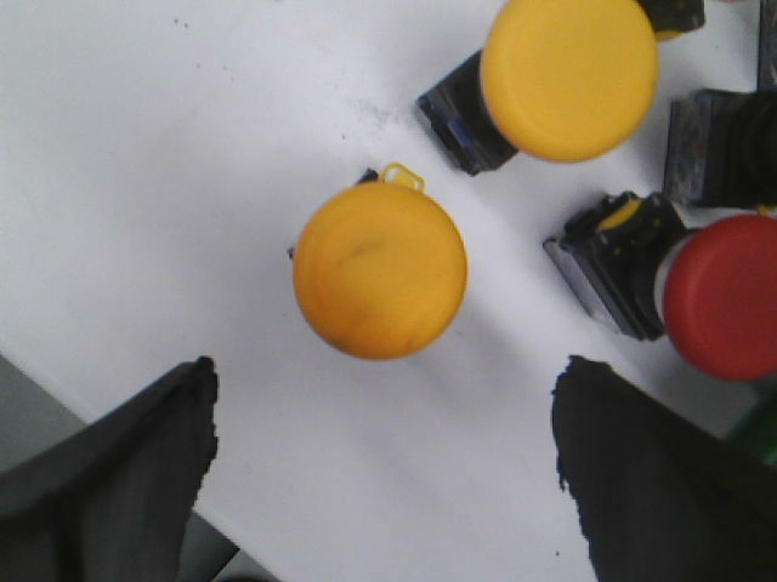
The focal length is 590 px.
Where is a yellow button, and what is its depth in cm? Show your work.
Location: (567, 66)
Opposite edges: (481, 80), (656, 80)
Size in the image = 656 − 481 = 175 px
True size ≈ 3.7 cm
Depth = focal length × true size / size in the image = 590 × 3.7 / 175 = 12.5 cm
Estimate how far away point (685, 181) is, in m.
0.197
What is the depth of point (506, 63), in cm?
12.4
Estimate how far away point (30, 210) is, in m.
0.187
